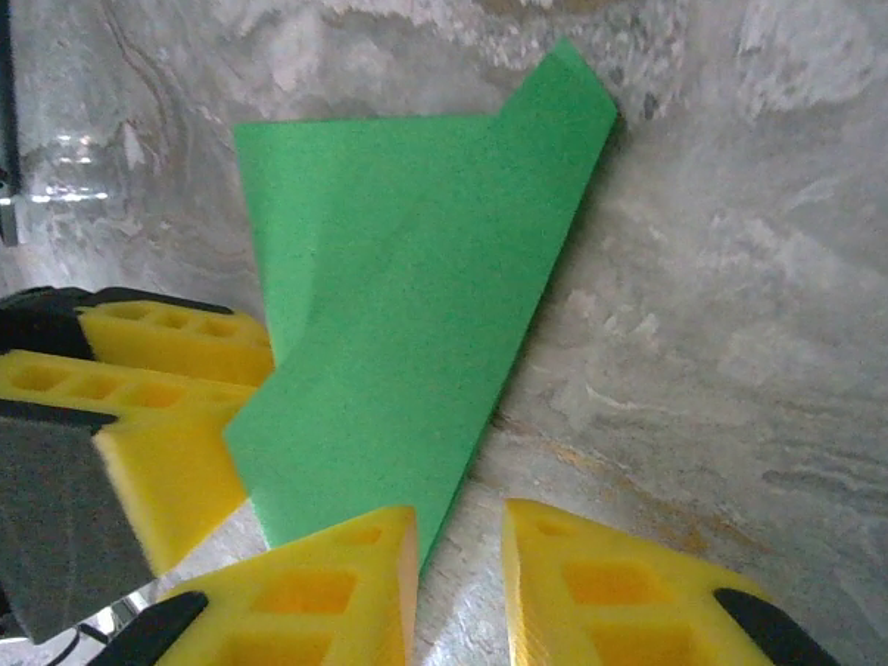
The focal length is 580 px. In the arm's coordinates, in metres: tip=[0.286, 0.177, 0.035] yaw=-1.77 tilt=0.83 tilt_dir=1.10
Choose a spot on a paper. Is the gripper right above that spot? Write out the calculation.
Paper: pixel (408, 327)
Where the gripper would land: (540, 483)
Error right in the picture ≈ -0.024 m
Error up in the picture ≈ 0.028 m
Picture right, in the arm's axes = (cos(yaw), sin(yaw)) = (cos(-1.77), sin(-1.77)) = (-0.198, -0.980)
Picture up, in the arm's axes = (-sin(yaw), cos(yaw)) = (0.980, -0.198)
Move = error right × picture right + error up × picture up = -0.024 × (-0.198, -0.980) + 0.028 × (0.980, -0.198) = (0.032, 0.018) m
Goal = tip + move = (0.286, 0.177) + (0.032, 0.018) = (0.318, 0.195) m
Distance to move = √(0.032² + 0.018²) = 0.037 m
Lined up (within 0.02 m)? 0.037 ≥ 0.02, so no
